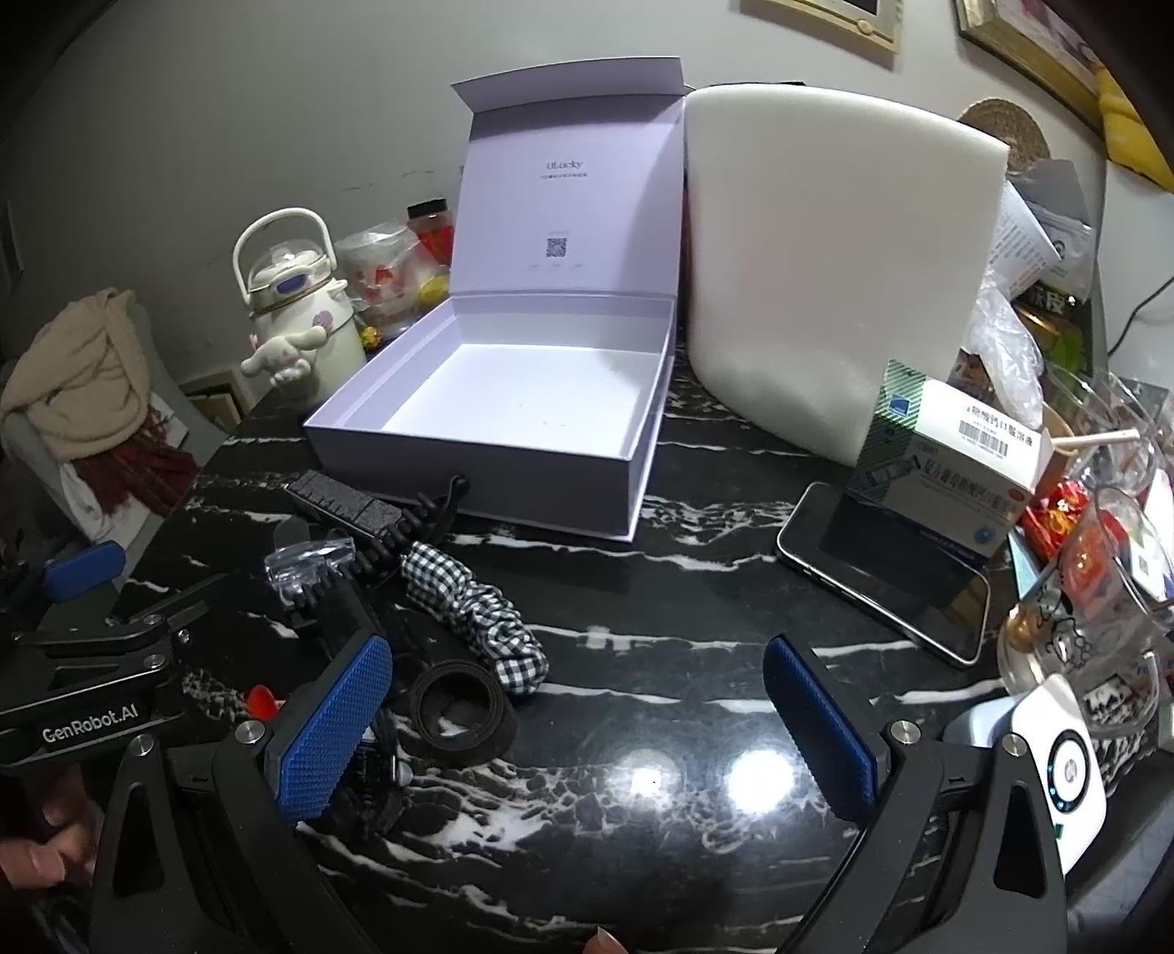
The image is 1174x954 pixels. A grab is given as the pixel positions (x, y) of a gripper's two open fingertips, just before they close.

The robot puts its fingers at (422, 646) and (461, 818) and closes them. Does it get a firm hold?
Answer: Yes

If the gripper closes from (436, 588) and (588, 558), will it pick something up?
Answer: No

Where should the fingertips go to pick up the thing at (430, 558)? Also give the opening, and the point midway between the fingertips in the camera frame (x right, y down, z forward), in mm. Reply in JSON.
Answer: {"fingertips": [[402, 684], [571, 647]], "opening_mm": 82, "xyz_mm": [-43, 77, 195]}

